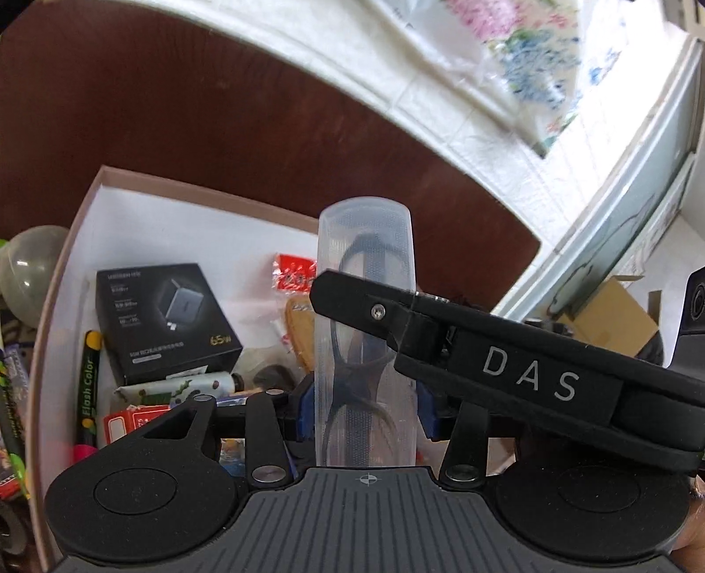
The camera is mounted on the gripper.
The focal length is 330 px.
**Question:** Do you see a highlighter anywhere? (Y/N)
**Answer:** Y

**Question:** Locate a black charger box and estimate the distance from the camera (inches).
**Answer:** [168, 322], 8.6 in

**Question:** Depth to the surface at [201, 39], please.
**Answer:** ~6.1 in

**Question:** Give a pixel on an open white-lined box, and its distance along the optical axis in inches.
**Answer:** [132, 212], 8.3 in

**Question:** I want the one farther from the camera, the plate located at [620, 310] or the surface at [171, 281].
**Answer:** I can't see the plate here.

